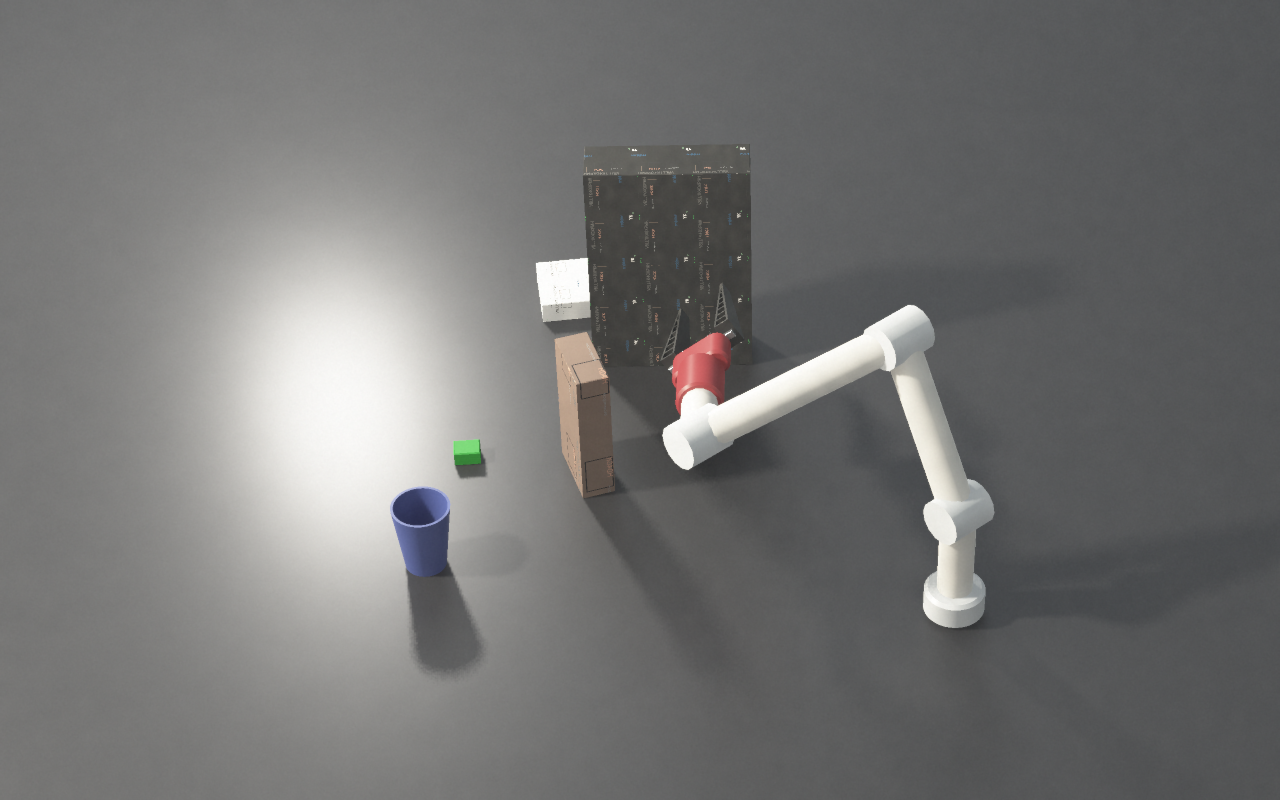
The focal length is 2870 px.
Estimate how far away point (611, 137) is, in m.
3.92
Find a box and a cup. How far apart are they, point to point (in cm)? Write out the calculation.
Box: pixel (564, 289), depth ≈ 362.2 cm
Cup: pixel (422, 529), depth ≈ 321.2 cm
Difference across the image ≈ 32.1 cm
Depth difference = 362.2 − 321.2 = 41.0 cm
Distance = √(difference across the image² + depth difference²) = √(32.1² + 41.0²) = 52.1 cm
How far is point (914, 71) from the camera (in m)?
4.01
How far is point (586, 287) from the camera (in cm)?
362.4
